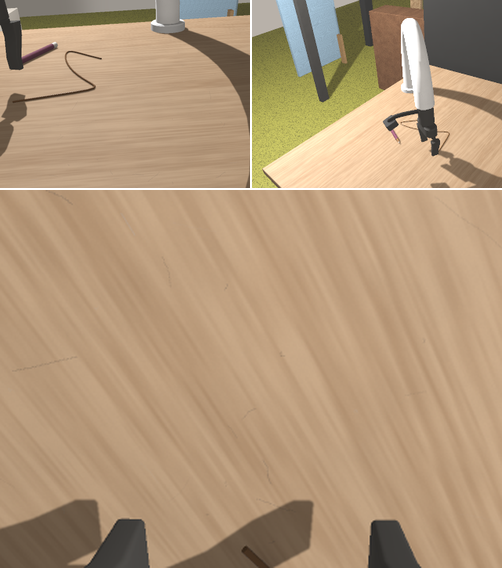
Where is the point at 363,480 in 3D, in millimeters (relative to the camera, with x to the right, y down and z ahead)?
(43, 38, 198)

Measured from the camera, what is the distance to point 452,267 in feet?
0.529

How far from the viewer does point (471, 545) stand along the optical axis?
20.7 cm

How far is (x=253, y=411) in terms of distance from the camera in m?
0.189

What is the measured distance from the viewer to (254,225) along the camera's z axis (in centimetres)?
16.1

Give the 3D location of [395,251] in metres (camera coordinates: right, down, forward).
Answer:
(0.046, -0.040, 0.161)

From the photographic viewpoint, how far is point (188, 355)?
0.595 feet

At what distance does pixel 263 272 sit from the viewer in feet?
0.547

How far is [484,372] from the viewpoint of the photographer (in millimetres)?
175

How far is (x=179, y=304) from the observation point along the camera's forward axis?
0.174 metres

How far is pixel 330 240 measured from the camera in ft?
0.528
